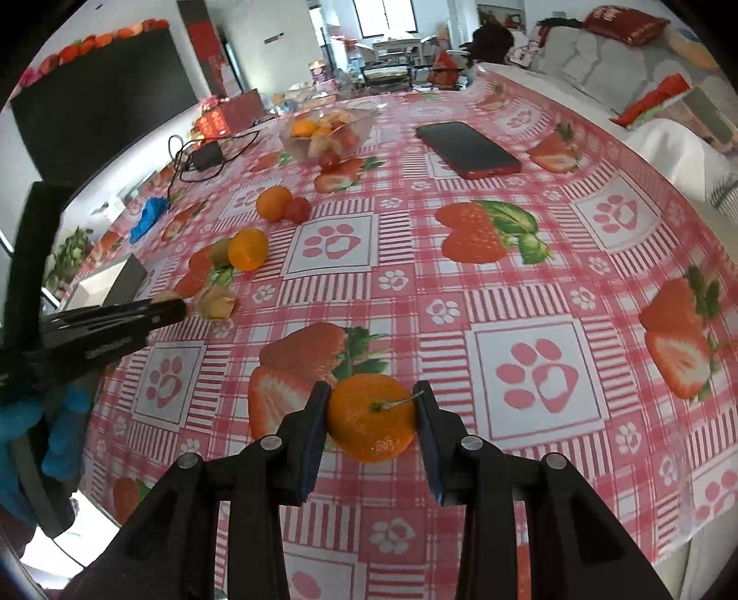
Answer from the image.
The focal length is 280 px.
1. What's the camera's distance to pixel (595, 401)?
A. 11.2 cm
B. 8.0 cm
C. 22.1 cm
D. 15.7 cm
A
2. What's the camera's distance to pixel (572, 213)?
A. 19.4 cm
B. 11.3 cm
A
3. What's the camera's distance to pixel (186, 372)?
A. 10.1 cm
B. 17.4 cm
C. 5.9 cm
B
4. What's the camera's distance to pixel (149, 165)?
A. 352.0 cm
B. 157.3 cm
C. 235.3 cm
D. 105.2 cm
B
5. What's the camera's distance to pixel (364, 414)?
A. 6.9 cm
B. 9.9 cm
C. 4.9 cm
B
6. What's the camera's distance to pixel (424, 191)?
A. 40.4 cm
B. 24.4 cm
B
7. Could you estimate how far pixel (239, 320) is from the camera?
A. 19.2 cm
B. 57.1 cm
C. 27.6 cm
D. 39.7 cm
A
